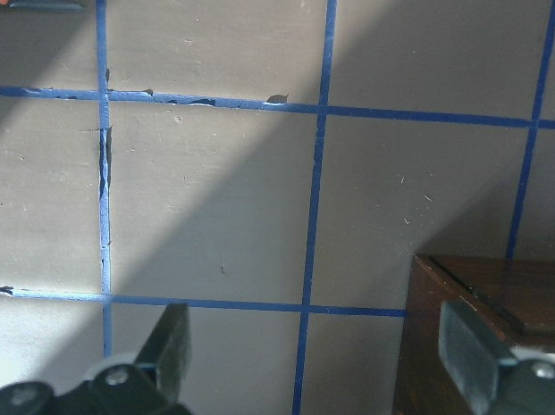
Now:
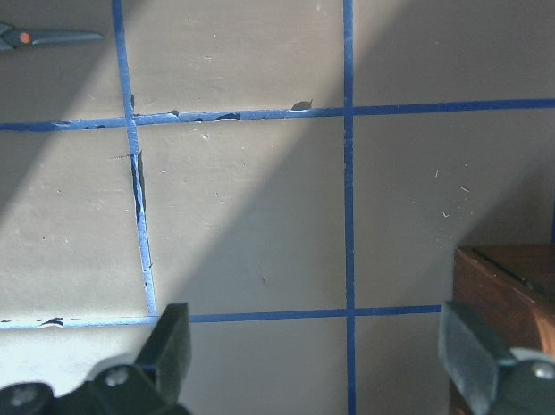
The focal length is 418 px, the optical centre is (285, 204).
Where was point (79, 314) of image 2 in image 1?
[30, 285]
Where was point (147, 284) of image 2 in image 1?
[103, 261]
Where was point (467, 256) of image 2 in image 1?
[423, 263]
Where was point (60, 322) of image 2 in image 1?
[10, 291]
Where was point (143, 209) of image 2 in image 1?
[107, 185]
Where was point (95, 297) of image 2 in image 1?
[49, 270]
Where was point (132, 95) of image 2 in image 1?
[108, 70]
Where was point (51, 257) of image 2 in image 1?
[7, 224]
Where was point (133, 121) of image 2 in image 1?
[106, 96]
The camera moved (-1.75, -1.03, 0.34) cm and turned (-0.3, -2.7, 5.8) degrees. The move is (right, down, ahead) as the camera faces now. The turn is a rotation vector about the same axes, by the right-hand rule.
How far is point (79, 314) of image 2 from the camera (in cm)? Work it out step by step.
In image 1: (30, 285)
Lens distortion: small
Corrected for the turn = (30, 285) rotated by (0.3, 2.7, -5.8) degrees = (66, 304)
Disparity in x = 66 - 79 = -13 px
Pixels from centre = 66 - 285 = -219 px
Depth = (focal length · move right - pixels from centre · move ahead) / disparity = (418 · (-1.75) - (-219) · 0.34) / (-13) = (-731.5 - (-74.46)) / (-13) = -657.04 / (-13) = 50.5 cm
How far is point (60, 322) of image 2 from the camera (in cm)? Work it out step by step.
In image 1: (10, 291)
Lens distortion: small
Corrected for the turn = (10, 291) rotated by (0.3, 2.7, -5.8) degrees = (47, 312)
Disparity in x = 47 - 60 = -13 px
Pixels from centre = 47 - 285 = -238 px
Depth = (focal length · move right - pixels from centre · move ahead) / disparity = (418 · (-1.75) - (-238) · 0.34) / (-13) = (-731.5 - (-80.92)) / (-13) = -650.58 / (-13) = 50.0 cm
